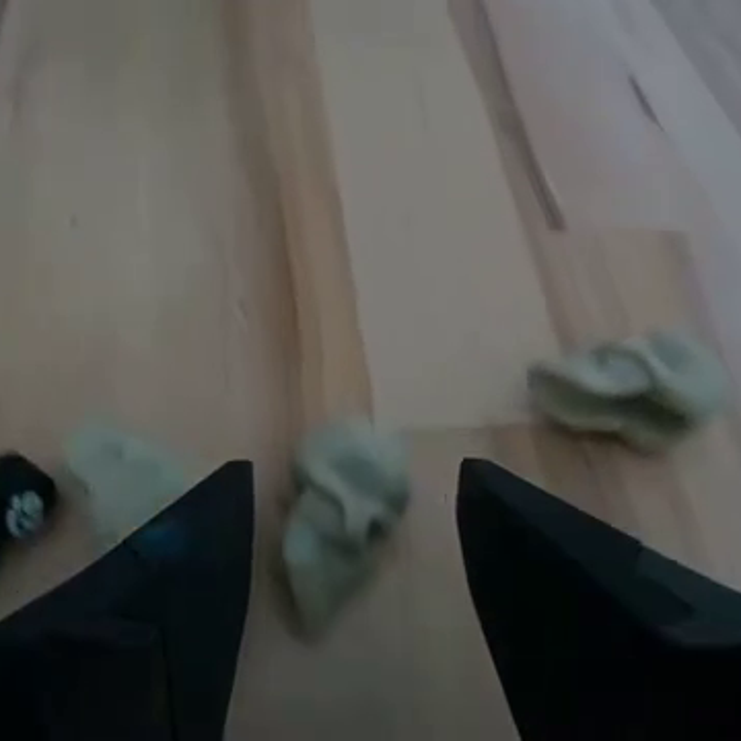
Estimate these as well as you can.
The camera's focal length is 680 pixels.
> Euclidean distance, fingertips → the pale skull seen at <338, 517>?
6 mm.
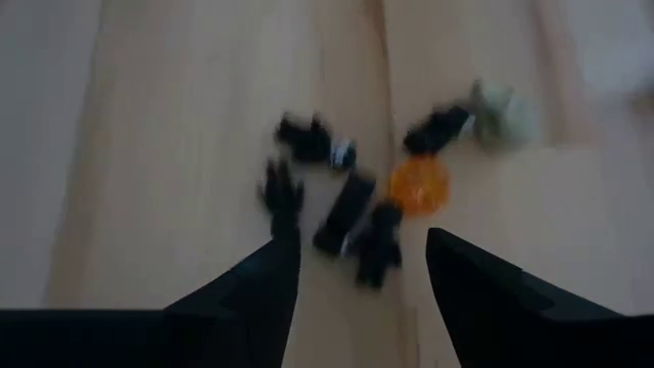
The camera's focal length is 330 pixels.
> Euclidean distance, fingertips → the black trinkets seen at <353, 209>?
21 mm.
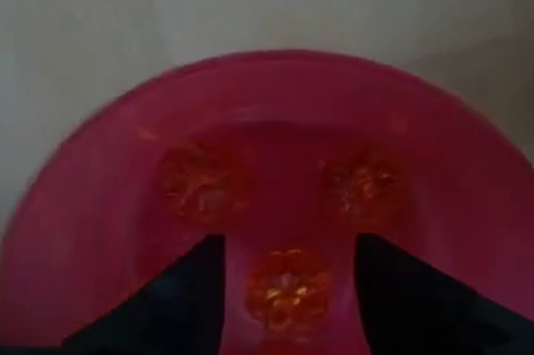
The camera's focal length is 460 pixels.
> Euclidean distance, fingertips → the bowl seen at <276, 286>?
27 mm.
